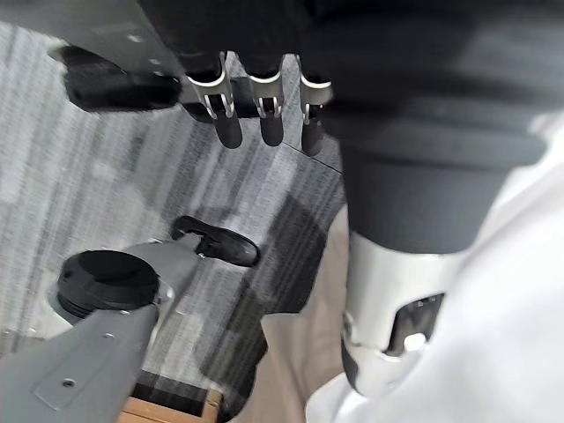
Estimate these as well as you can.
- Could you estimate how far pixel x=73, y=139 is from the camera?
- 568 mm
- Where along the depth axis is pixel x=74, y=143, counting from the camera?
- 570 mm
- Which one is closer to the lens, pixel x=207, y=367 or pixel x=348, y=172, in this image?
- pixel x=348, y=172
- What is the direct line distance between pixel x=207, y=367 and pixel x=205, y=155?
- 542 mm
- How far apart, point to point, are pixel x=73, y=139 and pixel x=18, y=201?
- 191 mm
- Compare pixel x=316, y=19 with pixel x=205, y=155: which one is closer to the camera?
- pixel x=316, y=19
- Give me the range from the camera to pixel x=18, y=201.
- 586 mm
